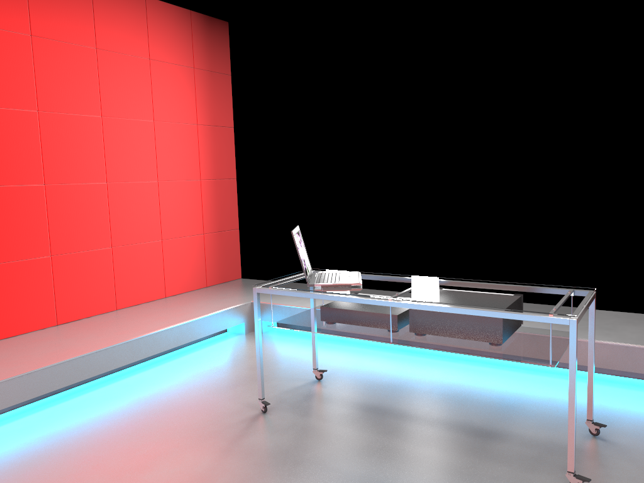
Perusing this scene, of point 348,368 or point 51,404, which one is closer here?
point 51,404

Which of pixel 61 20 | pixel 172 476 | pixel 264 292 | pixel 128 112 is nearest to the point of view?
pixel 172 476

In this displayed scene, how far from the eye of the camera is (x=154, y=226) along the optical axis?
15.4 feet

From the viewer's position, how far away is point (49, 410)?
10.1 feet

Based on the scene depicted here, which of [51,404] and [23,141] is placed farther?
[23,141]

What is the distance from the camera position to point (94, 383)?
350 cm

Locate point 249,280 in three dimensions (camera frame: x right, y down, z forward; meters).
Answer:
(-0.72, 0.38, 5.53)

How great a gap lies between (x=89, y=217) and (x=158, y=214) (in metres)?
0.65

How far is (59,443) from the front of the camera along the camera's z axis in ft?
8.83

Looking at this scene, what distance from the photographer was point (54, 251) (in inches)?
155

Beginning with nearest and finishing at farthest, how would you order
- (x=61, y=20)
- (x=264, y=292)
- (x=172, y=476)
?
1. (x=172, y=476)
2. (x=264, y=292)
3. (x=61, y=20)

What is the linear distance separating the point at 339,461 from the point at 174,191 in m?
3.11

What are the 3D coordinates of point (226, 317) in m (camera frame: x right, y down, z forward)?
(-0.74, 0.58, 4.29)

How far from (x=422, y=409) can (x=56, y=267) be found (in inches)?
107

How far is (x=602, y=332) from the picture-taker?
3.35 metres

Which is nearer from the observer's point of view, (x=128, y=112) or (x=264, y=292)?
(x=264, y=292)

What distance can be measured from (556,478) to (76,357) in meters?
2.57

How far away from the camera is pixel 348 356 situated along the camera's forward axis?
3.84m

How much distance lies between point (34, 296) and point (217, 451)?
6.72 feet

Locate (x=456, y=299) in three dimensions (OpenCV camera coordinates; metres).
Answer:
(0.58, 0.25, 2.41)

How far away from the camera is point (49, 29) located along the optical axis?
3.86 metres

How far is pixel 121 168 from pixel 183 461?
2641 millimetres

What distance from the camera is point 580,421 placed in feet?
8.98
